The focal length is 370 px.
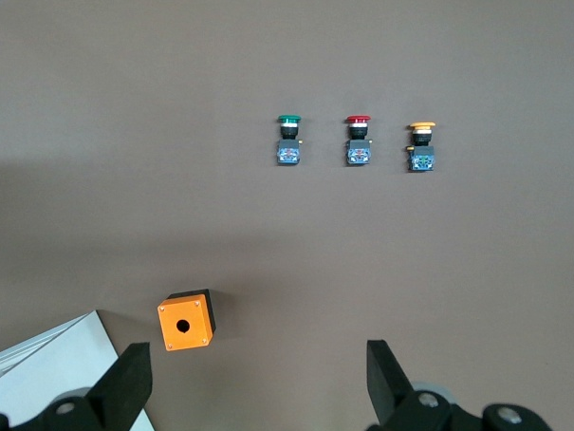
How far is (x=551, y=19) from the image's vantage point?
0.593 m

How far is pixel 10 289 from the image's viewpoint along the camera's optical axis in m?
0.658

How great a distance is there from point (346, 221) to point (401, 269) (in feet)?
0.422

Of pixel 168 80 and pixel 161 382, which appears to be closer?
pixel 168 80

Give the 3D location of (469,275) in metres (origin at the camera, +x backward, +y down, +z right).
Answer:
(-0.644, 0.106, 0.319)

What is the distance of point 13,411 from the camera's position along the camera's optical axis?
0.423 metres

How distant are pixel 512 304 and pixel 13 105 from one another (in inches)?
36.95

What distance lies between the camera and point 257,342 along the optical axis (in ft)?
2.177

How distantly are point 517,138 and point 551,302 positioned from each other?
29.6 centimetres

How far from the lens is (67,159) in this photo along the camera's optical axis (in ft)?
2.074

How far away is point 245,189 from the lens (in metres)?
0.633

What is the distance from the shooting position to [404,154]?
62.3cm

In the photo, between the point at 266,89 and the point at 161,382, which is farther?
the point at 161,382

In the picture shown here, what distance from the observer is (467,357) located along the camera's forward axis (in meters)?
0.661

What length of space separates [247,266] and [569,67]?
63.0cm

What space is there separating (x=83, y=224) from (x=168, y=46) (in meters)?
0.344

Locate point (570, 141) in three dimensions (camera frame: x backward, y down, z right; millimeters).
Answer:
(-615, -123, 476)

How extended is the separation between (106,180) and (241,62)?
1.016ft

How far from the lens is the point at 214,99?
616 mm

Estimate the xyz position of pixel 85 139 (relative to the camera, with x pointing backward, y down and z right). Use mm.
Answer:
(-628, -132, -349)

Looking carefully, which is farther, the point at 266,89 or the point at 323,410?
the point at 323,410
